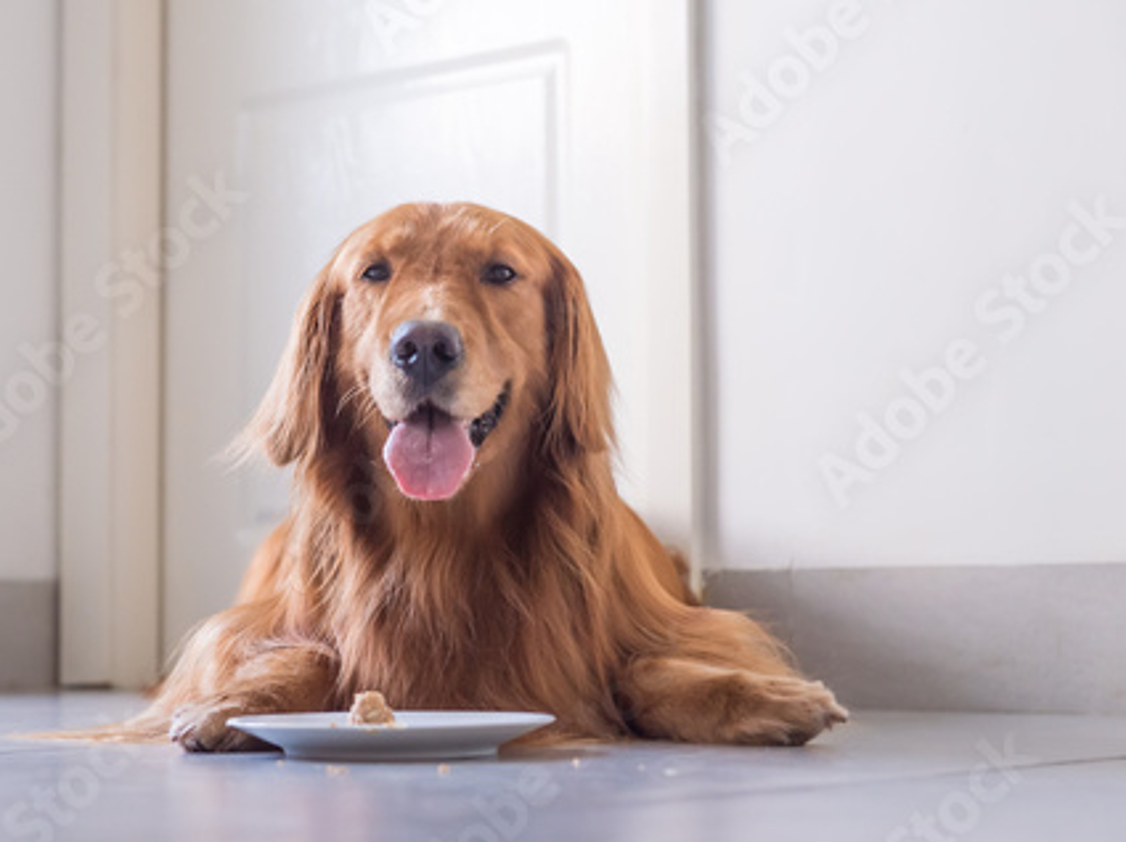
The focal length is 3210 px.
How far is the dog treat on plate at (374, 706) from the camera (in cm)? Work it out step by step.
Edge pixels: (349, 712), (394, 712)
Physical size ≈ 2.7 cm
Apparent size = 394 − 349 = 45 px
Distance = focal length × physical size / apparent size = 3210 × 2.7 / 45 = 192.6 cm
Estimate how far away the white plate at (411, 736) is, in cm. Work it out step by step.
Edge pixels: (227, 726), (547, 726)
Physical size ≈ 18.9 cm
Apparent size = 547 − 227 = 320 px
Distance = focal length × physical size / apparent size = 3210 × 18.9 / 320 = 189.6 cm
